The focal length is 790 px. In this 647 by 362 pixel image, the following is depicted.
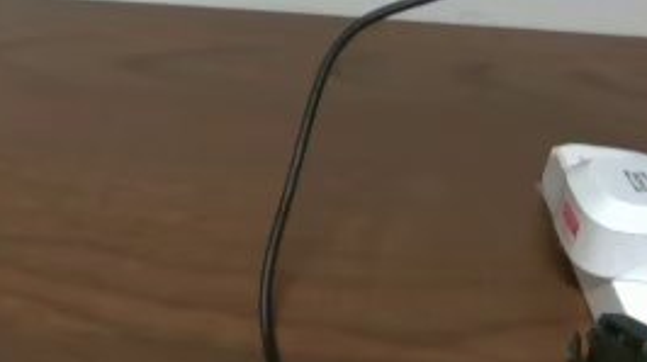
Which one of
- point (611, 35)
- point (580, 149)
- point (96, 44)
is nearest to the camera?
point (580, 149)

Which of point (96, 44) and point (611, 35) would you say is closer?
point (96, 44)

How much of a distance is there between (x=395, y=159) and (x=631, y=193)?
0.460ft

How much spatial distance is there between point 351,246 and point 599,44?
0.313 metres

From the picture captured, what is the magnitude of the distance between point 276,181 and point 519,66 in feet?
0.732

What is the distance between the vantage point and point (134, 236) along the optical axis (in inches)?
14.82

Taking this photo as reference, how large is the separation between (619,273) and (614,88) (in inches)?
9.34

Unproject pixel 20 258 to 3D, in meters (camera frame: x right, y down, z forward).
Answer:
(-0.141, 0.037, 0.353)

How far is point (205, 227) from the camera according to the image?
0.390 m

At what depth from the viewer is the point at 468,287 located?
376 mm

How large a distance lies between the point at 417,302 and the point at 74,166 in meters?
0.192

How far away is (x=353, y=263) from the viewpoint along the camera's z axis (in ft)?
1.251

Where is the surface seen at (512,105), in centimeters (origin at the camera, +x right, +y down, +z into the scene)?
(11.4, -4.8, 52.4)

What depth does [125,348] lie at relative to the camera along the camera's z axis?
1.050 ft

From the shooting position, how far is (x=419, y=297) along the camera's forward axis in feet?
1.202

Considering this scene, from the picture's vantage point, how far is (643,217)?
339 millimetres

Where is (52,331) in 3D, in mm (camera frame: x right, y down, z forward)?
(-113, 64, 321)

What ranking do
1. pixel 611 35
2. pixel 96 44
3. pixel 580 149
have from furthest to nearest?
1. pixel 611 35
2. pixel 96 44
3. pixel 580 149

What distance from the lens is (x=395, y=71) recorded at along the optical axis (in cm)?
54.9

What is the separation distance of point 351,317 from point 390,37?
0.963ft

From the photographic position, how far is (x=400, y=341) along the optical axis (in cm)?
34.4

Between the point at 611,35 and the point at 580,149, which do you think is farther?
the point at 611,35
